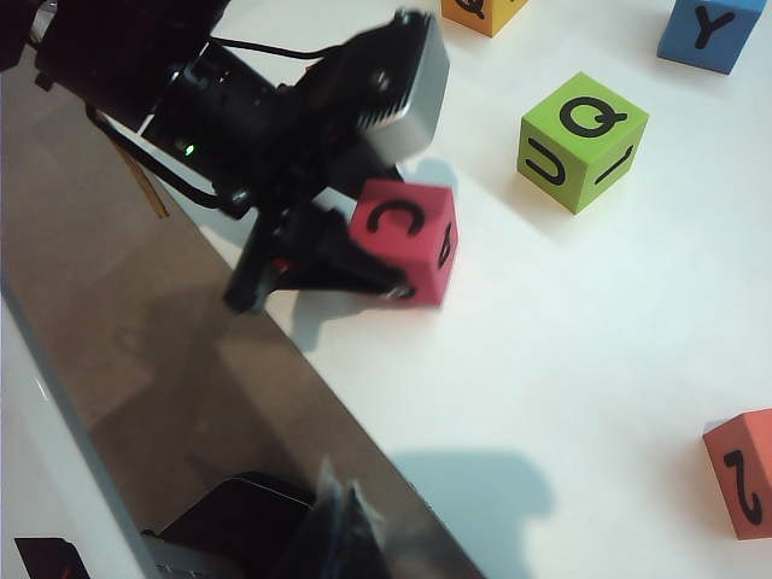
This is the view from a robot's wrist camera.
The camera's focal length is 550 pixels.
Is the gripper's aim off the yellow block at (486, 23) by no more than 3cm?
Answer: No
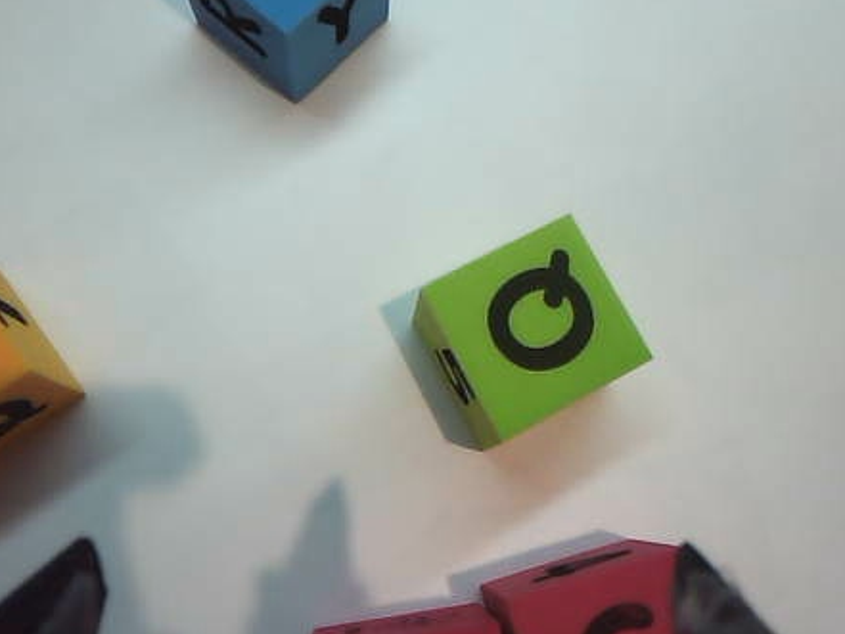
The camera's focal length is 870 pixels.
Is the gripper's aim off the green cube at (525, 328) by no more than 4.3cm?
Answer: No
